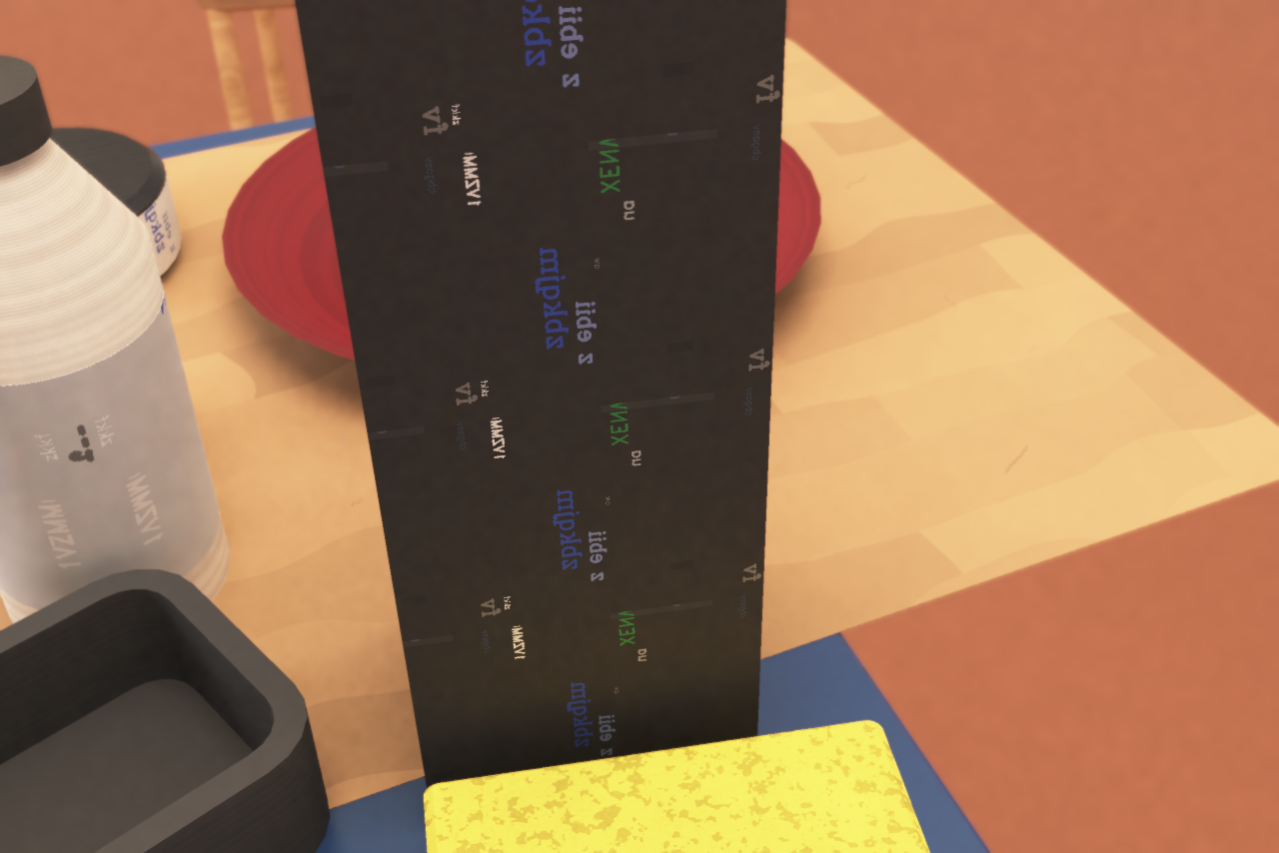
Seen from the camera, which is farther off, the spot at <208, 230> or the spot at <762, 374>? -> The spot at <208, 230>
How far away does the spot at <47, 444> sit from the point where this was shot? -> 34.9 centimetres
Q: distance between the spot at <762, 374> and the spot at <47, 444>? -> 17.3 centimetres
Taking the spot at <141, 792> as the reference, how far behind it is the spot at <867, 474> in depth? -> 8.8 centimetres
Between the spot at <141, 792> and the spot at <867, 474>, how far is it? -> 21.3 centimetres
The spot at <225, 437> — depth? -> 46.1 centimetres
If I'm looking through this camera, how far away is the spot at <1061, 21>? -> 276.8 centimetres
